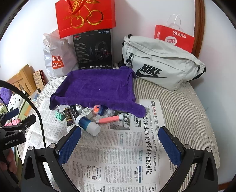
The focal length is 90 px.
1. The red paper bag at pixel (x=174, y=37) and pixel (x=120, y=116): distance?
About 47.7 centimeters apart.
2. Which sits further from the lens, the white plug at pixel (x=86, y=112) or the newspaper at pixel (x=118, y=154)?
The white plug, I'd say.
3. The red paper bag at pixel (x=174, y=37): less than 59 centimeters from camera? Reply YES or NO.
YES
